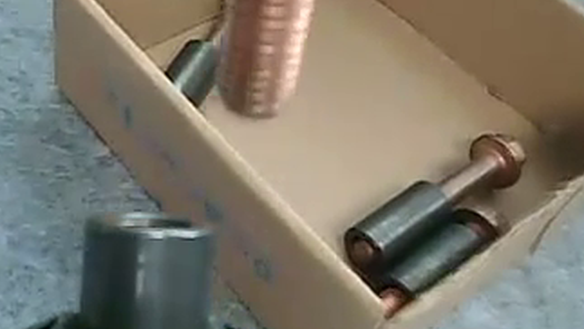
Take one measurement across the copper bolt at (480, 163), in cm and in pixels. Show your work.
Physical size ≈ 1.8 cm
Edges: (474, 141), (487, 188)
Size in the image = √((487 − 474)² + (188 − 141)²) = 49 px
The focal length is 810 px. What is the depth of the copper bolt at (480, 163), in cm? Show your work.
Distance from the camera = focal length × physical size / size in the image = 810 × 1.8 / 49 = 29.8 cm
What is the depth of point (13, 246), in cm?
25.9
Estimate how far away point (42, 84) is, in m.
0.305
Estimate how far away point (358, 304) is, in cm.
20.1
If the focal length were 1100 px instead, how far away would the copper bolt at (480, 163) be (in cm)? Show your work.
Distance from the camera = focal length × physical size / size in the image = 1100 × 1.8 / 49 = 40.4 cm
